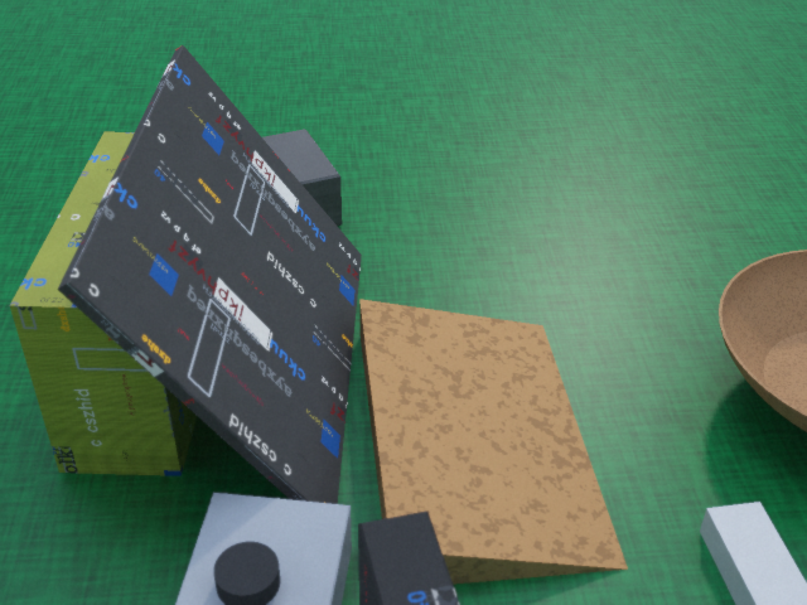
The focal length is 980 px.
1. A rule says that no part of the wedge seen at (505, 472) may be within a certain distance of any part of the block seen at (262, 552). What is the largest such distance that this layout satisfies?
0.4in
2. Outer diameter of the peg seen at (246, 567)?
0.7in
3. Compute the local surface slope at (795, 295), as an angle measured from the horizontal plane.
46°
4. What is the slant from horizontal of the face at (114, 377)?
90°
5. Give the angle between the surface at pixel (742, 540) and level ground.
0°
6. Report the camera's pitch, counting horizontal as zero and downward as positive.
38°
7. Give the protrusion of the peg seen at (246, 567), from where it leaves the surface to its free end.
0.3in
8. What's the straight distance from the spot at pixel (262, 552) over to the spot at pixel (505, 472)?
3.7in
